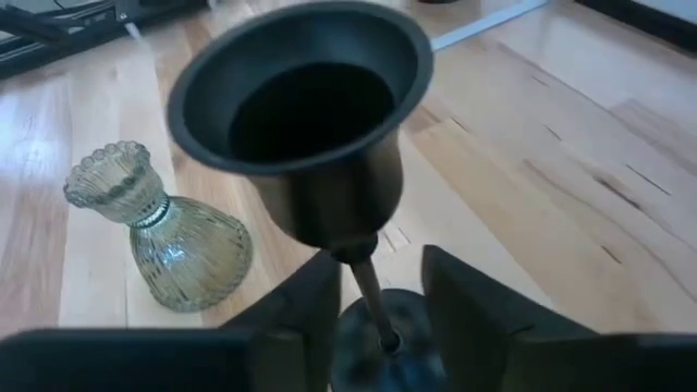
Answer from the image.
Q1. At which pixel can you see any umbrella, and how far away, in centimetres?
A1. no umbrella in view

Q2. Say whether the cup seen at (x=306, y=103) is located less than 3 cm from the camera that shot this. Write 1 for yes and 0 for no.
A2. 0

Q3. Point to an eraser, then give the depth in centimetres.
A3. eraser not found

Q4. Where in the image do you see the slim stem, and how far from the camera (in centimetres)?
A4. (x=367, y=285), 9.6 cm

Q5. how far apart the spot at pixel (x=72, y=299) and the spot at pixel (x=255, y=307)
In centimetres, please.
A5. roughly 24.2 cm

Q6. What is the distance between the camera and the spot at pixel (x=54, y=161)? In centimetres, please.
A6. roughly 33.2 cm

